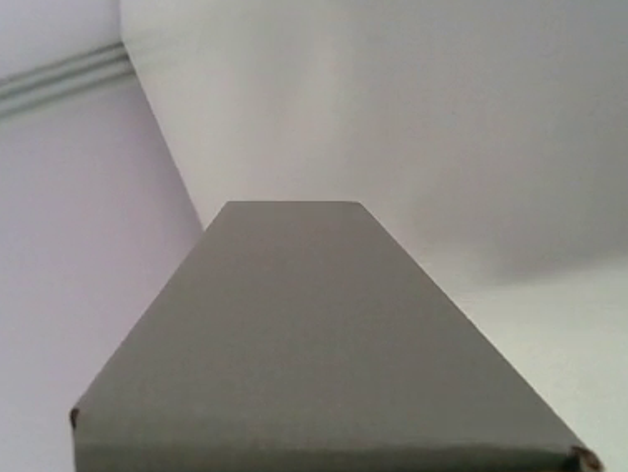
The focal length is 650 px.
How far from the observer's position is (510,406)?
6.1 cm

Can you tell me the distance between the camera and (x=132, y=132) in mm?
757

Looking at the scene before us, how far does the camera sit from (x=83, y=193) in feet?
2.411

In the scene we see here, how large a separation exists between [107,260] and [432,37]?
0.610 meters

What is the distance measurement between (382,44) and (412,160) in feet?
0.138

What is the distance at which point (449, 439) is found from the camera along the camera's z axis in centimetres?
5.5

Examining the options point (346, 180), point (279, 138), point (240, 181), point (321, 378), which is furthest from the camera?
point (240, 181)

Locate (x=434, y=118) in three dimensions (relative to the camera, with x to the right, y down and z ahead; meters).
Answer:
(0.039, -0.038, 0.212)

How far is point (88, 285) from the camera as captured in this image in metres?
0.727

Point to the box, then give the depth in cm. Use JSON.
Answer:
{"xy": [318, 381], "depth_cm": 6.5}

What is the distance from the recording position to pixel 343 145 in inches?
11.30

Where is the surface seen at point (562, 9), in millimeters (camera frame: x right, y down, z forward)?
(56, -51, 147)

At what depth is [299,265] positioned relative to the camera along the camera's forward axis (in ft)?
0.361

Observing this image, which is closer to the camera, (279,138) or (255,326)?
(255,326)

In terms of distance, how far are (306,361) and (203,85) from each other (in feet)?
1.434

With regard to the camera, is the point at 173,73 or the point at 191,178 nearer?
the point at 173,73

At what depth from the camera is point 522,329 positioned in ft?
0.697
